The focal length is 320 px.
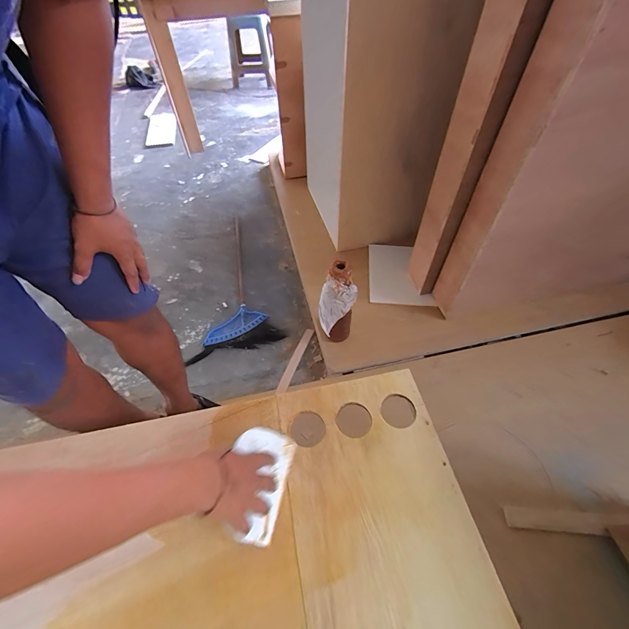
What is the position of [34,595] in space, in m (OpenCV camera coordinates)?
(-0.382, 0.384, 0.431)

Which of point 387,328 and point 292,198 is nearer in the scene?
point 387,328

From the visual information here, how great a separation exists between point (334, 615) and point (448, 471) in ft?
0.823

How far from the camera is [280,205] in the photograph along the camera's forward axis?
1.639m

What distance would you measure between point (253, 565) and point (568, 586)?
0.651m

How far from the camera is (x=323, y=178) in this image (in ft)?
4.488

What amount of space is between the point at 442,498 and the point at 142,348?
1.952ft

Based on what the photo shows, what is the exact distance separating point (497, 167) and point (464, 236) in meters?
0.192

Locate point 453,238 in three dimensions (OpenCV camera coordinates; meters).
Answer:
(0.419, -0.230, 0.955)

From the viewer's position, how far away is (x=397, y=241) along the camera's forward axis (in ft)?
4.010

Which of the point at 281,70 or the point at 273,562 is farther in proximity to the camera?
the point at 281,70

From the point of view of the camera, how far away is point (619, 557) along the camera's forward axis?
647 mm

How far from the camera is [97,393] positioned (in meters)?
0.617

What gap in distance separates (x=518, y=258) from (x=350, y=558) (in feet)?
3.554

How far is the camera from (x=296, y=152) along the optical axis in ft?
4.968

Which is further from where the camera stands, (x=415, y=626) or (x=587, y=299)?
(x=587, y=299)

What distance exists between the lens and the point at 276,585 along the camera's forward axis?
43.0 centimetres

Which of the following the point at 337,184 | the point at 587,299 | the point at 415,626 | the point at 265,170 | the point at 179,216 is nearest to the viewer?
the point at 415,626

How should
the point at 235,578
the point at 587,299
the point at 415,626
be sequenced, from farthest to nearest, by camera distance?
1. the point at 587,299
2. the point at 235,578
3. the point at 415,626

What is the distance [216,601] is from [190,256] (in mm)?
1259

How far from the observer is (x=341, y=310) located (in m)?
0.907

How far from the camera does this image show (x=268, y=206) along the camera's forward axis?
1619 millimetres

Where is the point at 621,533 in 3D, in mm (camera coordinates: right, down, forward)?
(639, 456, 657)
